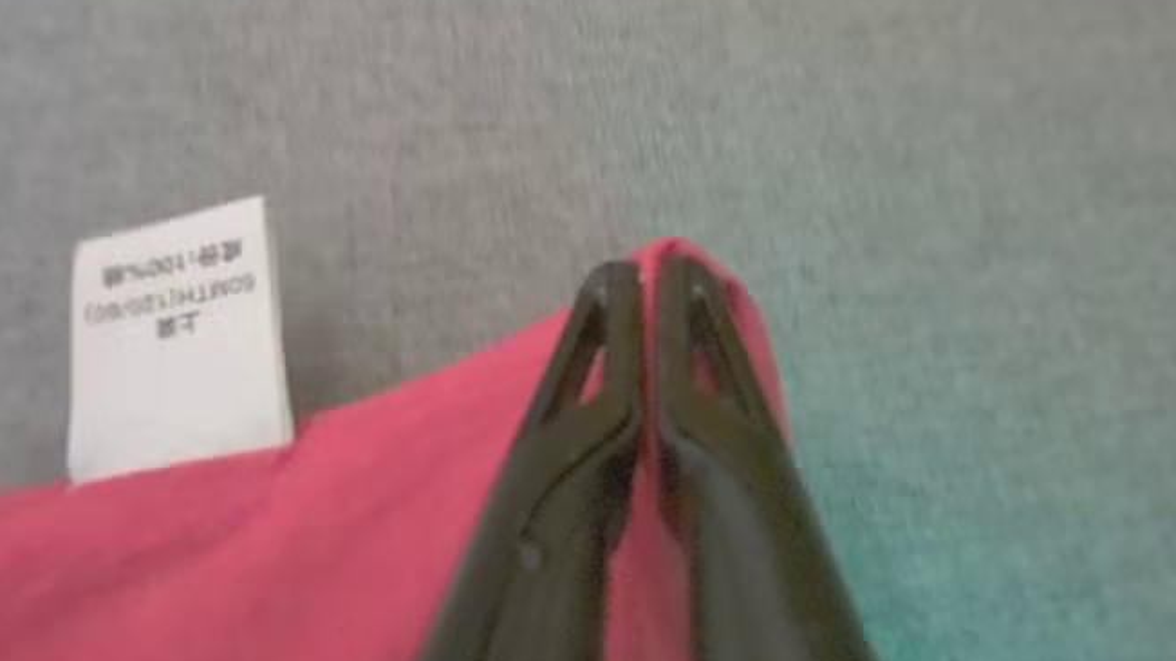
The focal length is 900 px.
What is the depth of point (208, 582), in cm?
10.6
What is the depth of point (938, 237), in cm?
14.5
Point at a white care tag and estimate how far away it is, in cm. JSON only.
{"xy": [177, 367], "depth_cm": 11.6}
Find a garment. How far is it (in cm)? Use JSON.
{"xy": [154, 625], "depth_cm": 10.4}
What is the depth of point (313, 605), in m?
0.10
